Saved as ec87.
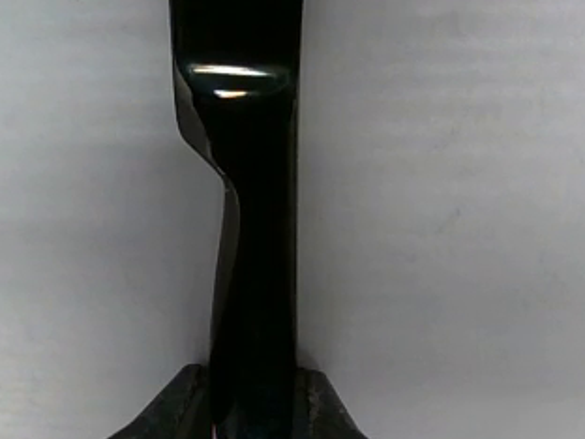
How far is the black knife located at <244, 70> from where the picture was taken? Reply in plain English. The camera is separated from the black knife located at <244, 70> by 10.9 cm.
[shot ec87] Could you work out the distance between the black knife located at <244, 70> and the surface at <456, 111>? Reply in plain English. A straight line from the black knife located at <244, 70> to the surface at <456, 111> would be 3.4 cm long.
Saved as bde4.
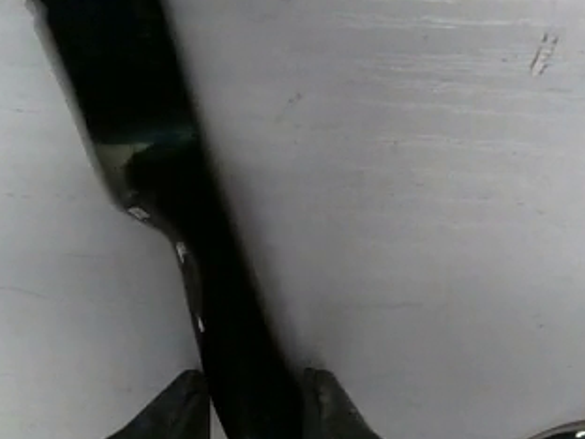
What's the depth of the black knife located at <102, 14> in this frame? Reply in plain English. The depth of the black knife located at <102, 14> is 11.3 cm.
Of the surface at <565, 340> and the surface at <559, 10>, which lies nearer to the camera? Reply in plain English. Measured from the camera, the closer of the surface at <565, 340> and the surface at <559, 10> is the surface at <559, 10>.
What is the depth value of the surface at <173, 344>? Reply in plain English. From where the picture was taken, the surface at <173, 344> is about 14.2 cm away.
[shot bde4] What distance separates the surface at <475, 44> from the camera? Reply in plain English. Relative to the camera, the surface at <475, 44> sits at a depth of 11.7 cm.
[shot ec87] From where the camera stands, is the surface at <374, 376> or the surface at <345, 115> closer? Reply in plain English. Comparing how far the surface at <374, 376> and the surface at <345, 115> are from the camera, the nearer is the surface at <345, 115>.
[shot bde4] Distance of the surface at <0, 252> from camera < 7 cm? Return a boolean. false
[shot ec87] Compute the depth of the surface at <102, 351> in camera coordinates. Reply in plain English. The distance from the camera to the surface at <102, 351> is 14.4 cm.
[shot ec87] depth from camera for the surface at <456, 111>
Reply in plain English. The camera sees the surface at <456, 111> at a depth of 11.9 cm.
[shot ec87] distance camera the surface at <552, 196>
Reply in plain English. The surface at <552, 196> is at a depth of 12.6 cm.
